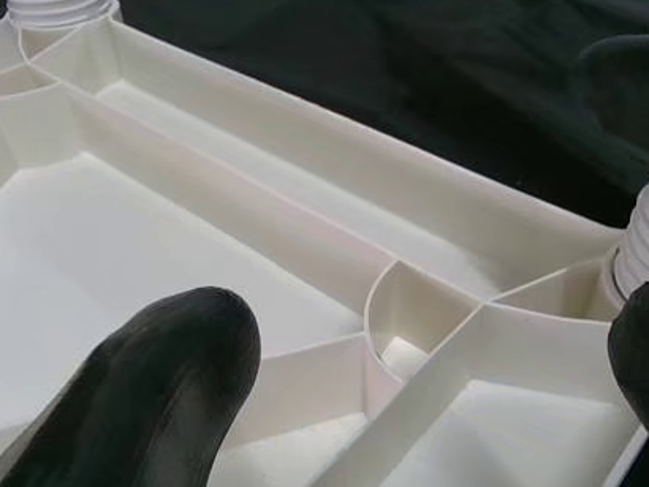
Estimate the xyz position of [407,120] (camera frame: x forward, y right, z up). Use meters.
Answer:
(0.317, 0.041, 0.059)

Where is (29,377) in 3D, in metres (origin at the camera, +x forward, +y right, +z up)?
(0.199, -0.087, -0.040)

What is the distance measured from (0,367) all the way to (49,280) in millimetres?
40

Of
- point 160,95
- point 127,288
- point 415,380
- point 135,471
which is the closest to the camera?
point 135,471

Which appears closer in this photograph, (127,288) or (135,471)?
(135,471)

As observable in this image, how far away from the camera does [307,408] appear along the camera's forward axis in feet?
0.593

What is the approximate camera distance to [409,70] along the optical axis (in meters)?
0.361

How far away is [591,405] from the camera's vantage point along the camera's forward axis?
0.173m

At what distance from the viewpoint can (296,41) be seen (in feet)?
1.276

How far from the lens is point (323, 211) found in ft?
0.811

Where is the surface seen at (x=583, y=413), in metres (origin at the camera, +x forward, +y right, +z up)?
(0.172, 0.072, -0.047)

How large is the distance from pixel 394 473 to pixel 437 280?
5.5 centimetres

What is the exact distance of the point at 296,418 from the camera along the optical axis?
18.1 cm

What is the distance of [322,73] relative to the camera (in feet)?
1.172

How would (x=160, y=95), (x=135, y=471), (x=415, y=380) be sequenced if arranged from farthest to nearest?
1. (x=160, y=95)
2. (x=415, y=380)
3. (x=135, y=471)

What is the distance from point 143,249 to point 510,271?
0.433 ft

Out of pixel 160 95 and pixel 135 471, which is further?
pixel 160 95

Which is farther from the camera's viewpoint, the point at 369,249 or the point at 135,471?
the point at 369,249

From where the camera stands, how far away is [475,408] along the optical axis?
17.7cm

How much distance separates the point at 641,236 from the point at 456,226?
73mm

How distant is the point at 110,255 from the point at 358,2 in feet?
0.879

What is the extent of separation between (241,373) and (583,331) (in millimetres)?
102

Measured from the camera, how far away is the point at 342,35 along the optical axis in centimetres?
39.5
